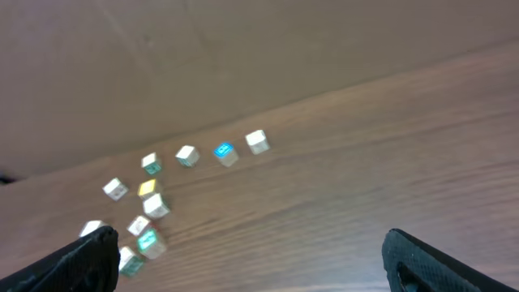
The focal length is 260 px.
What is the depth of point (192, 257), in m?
0.398
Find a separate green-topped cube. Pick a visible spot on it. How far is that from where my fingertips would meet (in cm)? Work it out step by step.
Where the fingertips would meet: at (256, 241), depth ≈ 9.5 cm
Separate green-topped cube: at (150, 242), depth ≈ 40.9 cm
Forward = object depth − fingertip depth = 40.9 − 9.5 = 31.4 cm
Right of the fingertips ≈ -16.7 cm
Down from the fingertips ≈ 11.7 cm
Straight-line distance = √(forward² + right² + down²) = √(31.4² + (-16.7)² + 11.7²) = 37.4 cm
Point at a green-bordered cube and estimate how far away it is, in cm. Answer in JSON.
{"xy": [130, 264], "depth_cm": 40.6}
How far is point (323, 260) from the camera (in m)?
0.329
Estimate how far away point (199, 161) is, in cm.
54.9
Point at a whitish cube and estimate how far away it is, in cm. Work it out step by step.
Location: (188, 155)
Edge pixels: (180, 163), (195, 148)
Apparent size = √((195 − 180)² + (163 − 148)²) = 21 px
Physical size ≈ 4.4 cm
Distance = focal length × physical size / apparent size = 260 × 4.4 / 21 = 54.5 cm
